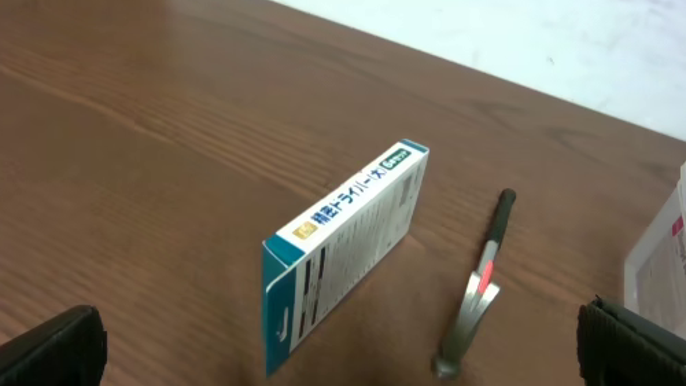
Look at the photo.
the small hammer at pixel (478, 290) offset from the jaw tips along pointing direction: 13.4 cm
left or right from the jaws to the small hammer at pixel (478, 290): Right
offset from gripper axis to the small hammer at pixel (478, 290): Right: 7.2 cm / down: 10.9 cm
